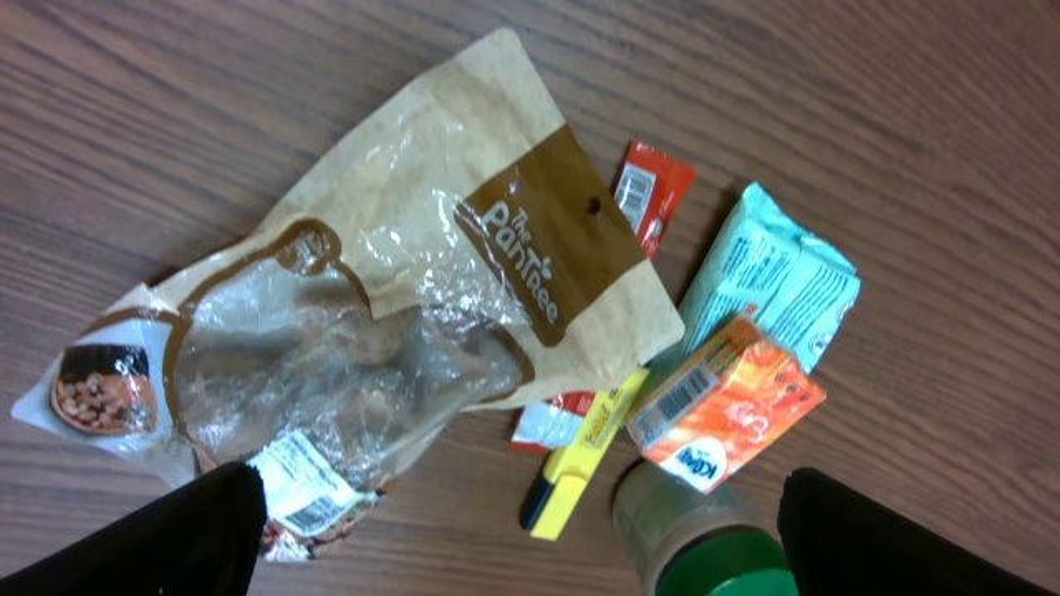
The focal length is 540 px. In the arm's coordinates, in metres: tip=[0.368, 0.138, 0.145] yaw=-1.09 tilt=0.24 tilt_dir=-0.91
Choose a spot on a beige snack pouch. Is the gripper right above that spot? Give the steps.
Beige snack pouch: at (424, 292)
Where the gripper would land: (452, 268)
Gap right in the image ≈ -0.010 m
Gap up in the image ≈ -0.009 m
Image right, in the arm's axes = (cos(yaw), sin(yaw)) = (cos(-1.09), sin(-1.09)) = (0.462, -0.887)
Image up, in the arm's axes = (-sin(yaw), cos(yaw)) = (0.887, 0.462)
Move = gap right * image right + gap up * image up = -0.010 * (0.462, -0.887) + (-0.009) * (0.887, 0.462) = (-0.013, 0.005) m
Target = tip + move = (0.368, 0.138) + (-0.013, 0.005) = (0.355, 0.143) m
Distance to move = sqrt((-0.013)^2 + 0.005^2) = 0.014 m
Lined up (within 0.02 m)? 0.014 < 0.02, so yes
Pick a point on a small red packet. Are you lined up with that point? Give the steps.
Small red packet: at (656, 179)
Where the gripper would land: (452, 268)
Gap right in the image ≈ 0.091 m
Gap up in the image ≈ 0.028 m
Image right, in the arm's axes = (cos(yaw), sin(yaw)) = (cos(-1.09), sin(-1.09)) = (0.462, -0.887)
Image up, in the arm's axes = (-sin(yaw), cos(yaw)) = (0.887, 0.462)
Move = gap right * image right + gap up * image up = 0.091 * (0.462, -0.887) + 0.028 * (0.887, 0.462) = (0.067, -0.068) m
Target = tip + move = (0.368, 0.138) + (0.067, -0.068) = (0.435, 0.070) m
Distance to move = sqrt(0.067^2 + (-0.068)^2) = 0.095 m
Lined up (within 0.02 m)? 0.095 >= 0.02, so no
